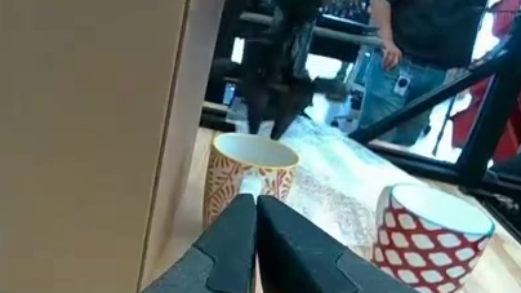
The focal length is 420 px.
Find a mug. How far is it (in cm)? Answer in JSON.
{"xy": [252, 163], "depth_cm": 37.0}
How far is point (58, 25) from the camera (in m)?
0.205
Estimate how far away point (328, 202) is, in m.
0.500
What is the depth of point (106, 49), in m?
0.206
